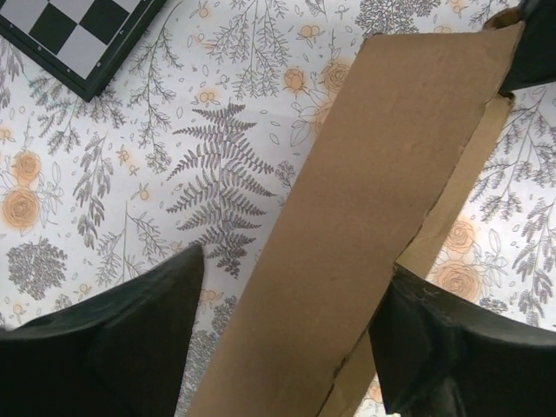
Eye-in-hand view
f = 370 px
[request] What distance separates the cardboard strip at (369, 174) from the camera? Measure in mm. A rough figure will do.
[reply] About 129 mm.
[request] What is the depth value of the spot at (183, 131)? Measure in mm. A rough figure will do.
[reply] I'd say 346 mm.
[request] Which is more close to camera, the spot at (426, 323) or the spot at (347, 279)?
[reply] The spot at (426, 323).
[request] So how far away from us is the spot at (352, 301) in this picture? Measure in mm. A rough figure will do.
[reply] Looks like 123 mm.
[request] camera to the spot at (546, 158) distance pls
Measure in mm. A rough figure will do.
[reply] 308 mm from the camera.
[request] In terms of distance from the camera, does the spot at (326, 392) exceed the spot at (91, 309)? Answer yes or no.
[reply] Yes
